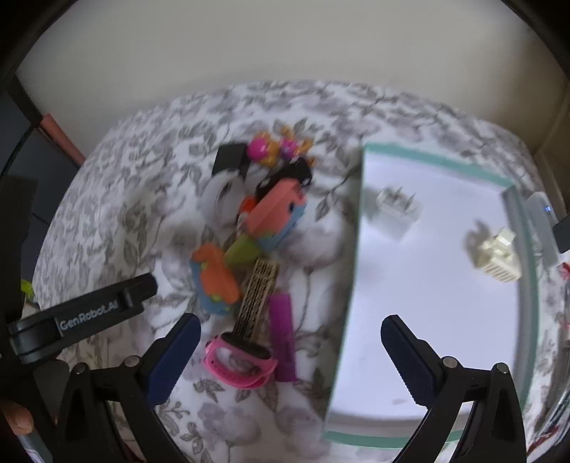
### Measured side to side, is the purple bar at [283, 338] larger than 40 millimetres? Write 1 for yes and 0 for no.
0

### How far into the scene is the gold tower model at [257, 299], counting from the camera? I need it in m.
Looks like 0.191 metres.

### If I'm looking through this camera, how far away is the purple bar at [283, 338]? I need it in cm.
Around 18.0 centimetres.

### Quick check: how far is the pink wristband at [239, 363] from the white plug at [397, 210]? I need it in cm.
Roughly 19.9 centimetres in a straight line.

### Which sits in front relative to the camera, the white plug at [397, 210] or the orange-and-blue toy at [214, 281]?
The white plug, it seems.

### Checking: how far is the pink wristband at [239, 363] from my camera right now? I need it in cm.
Roughly 18.5 centimetres.

